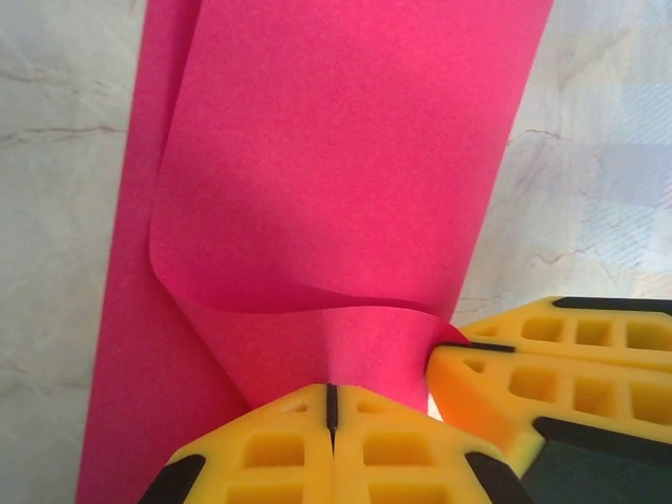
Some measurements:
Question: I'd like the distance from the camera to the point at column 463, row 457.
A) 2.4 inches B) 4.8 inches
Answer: A)

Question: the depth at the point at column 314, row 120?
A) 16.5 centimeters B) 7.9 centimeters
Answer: B)

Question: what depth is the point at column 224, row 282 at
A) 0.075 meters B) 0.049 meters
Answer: A)

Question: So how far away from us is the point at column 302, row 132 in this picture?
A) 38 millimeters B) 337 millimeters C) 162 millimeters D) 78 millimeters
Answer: D)

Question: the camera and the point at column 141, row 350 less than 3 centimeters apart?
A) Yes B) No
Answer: B)

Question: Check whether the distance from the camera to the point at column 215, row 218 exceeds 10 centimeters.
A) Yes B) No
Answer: B)

